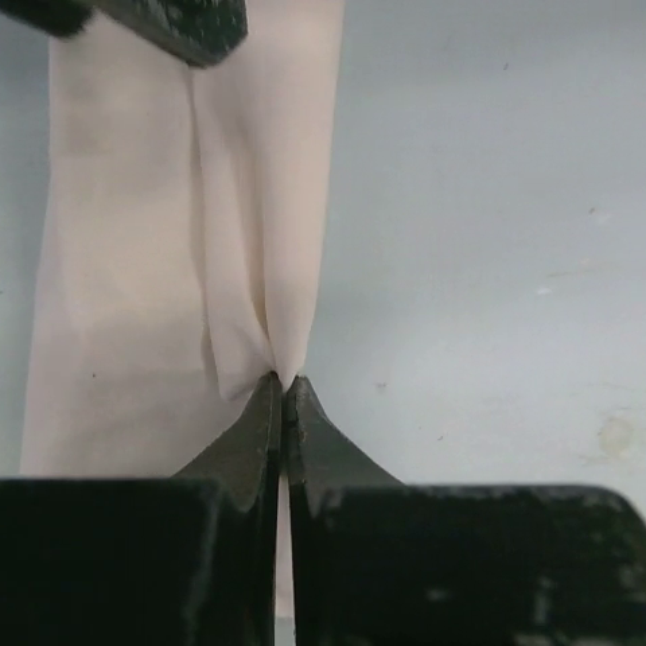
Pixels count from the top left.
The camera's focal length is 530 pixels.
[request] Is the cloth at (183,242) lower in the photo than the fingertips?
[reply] No.
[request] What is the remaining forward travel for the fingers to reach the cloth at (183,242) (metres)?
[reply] Around 0.031 metres.
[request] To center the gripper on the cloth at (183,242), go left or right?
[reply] Left.
